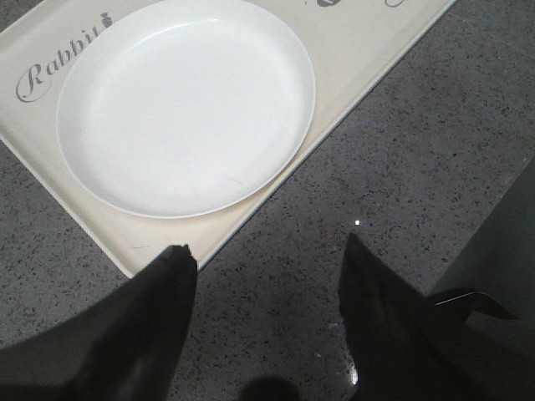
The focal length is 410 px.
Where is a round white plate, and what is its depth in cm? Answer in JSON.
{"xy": [186, 106], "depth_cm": 30.7}
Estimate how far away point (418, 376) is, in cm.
7.7
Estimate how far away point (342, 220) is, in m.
0.265
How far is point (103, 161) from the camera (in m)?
0.292
